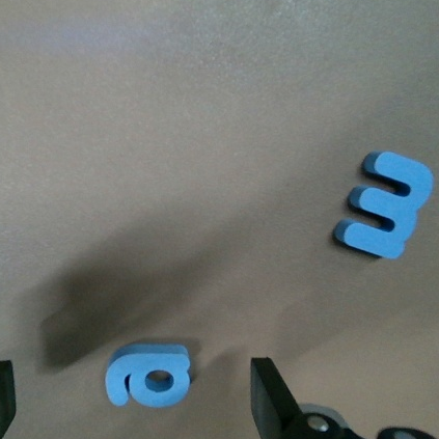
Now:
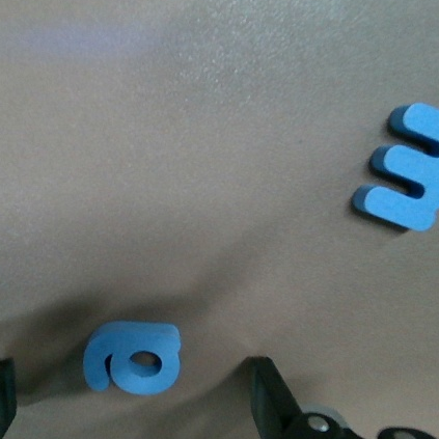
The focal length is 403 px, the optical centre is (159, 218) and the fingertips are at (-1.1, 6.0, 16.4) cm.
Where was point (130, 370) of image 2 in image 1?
[146, 387]
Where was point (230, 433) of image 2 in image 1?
[233, 434]
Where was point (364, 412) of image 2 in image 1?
[362, 412]
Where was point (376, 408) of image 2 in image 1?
[372, 408]
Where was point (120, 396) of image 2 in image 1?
[137, 408]
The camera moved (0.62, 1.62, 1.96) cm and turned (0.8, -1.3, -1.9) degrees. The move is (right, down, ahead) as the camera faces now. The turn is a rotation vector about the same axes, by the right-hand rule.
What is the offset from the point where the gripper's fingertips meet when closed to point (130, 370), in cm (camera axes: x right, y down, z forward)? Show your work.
Match in image 1: (146, 387)
Lens distortion: small
Corrected for the turn = (146, 387) rotated by (-0.8, 1.3, 1.9) degrees = (149, 393)
Disparity in y = 393 - 370 = 23 px
Pixels from centre = 393 - 218 = 175 px
Depth = (focal length * move down - pixels from centre * move ahead) / disparity = (403 * 1.62 - 175 * 1.96) / 23 = (652.86 - 343) / 23 = 309.86 / 23 = 13.5 cm
Right of the camera = (x - centre x) * depth / focal length = (130 - 159) * 13.5 / 403 = -1.0 cm
Down from the camera = (y - centre y) * depth / focal length = (370 - 218) * 13.5 / 403 = 5.1 cm
Offset = (right, down, depth) - fingertips = (-1.0, 5.1, 13.5) - (-1.1, 6.0, 16.4) = (0.1, -0.9, -2.9) cm
Between the fingers? maybe
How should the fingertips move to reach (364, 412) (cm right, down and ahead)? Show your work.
Match in image 1: (362, 412)
Lens distortion: small
Corrected for the turn = (362, 412) rotated by (-0.8, 1.3, 1.9) degrees = (368, 428)
Disparity in y = 428 - 412 = 16 px
Pixels from centre = 428 - 218 = 210 px
Depth = (focal length * move down - pixels from centre * move ahead) / disparity = (403 * 1.62 - 210 * 1.96) / 16 = (652.86 - 411.6) / 16 = 241.26 / 16 = 15.1 cm
Right of the camera ≈ 7.8 cm
Down from the camera ≈ 7.4 cm
Offset = (right, down, depth) - fingertips = (7.8, 7.4, 15.1) - (-1.1, 6.0, 16.4) = (8.9, 1.4, -1.3) cm
Between the fingers? no
